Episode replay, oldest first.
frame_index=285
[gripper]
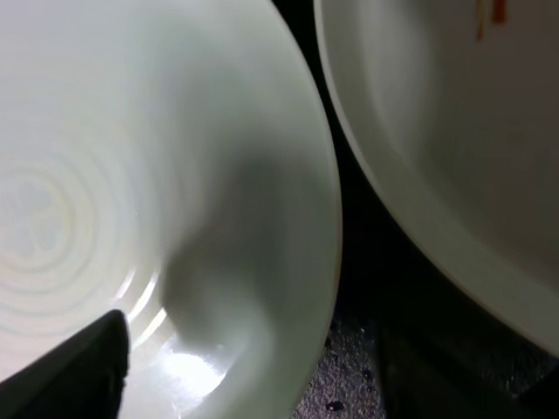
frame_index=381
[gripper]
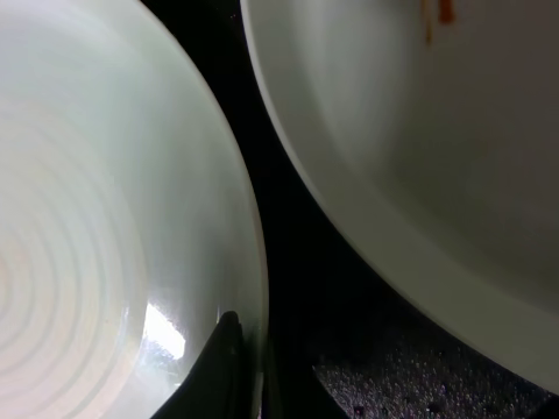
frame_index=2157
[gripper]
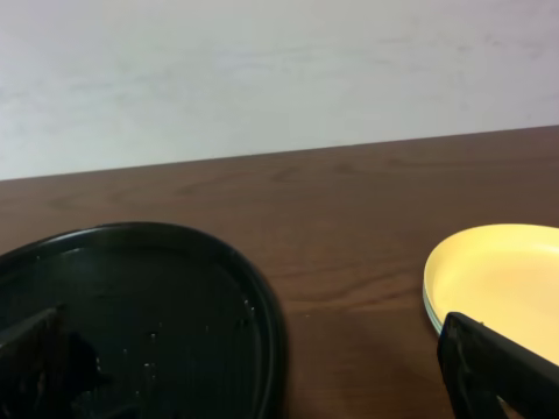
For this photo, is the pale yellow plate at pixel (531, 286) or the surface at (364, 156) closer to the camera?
pale yellow plate at pixel (531, 286)

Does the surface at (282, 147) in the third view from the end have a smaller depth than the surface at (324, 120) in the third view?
Yes.

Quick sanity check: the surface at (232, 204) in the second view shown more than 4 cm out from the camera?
Yes.

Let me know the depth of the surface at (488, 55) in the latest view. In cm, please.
54.7

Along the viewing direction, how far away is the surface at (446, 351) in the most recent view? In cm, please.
9.7

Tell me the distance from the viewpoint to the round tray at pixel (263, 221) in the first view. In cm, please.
10.0

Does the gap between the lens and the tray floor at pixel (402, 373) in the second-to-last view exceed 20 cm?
No.

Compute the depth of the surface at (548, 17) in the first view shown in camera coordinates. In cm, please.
9.8

